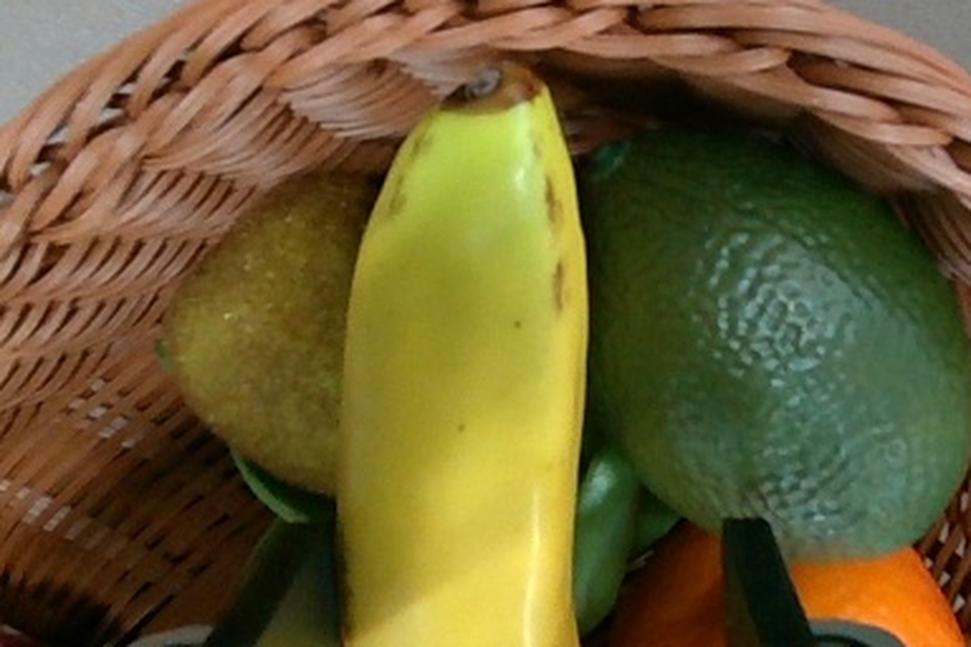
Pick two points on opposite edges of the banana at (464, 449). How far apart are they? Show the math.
True size: about 3.6 cm
Edge pixels: (340, 464), (581, 436)
Apparent size = sqrt((581 - 340)^2 + (464 - 436)^2) = 243 px
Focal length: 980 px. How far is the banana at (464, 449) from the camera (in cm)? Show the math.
Depth = focal length * true size / apparent size = 980 * 3.6 / 243 = 14.5 cm
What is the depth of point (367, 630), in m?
0.15
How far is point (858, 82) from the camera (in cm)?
13.8
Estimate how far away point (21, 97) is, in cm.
21.2
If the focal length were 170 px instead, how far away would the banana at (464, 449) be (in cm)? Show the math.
Depth = focal length * true size / apparent size = 170 * 3.6 / 243 = 2.5 cm
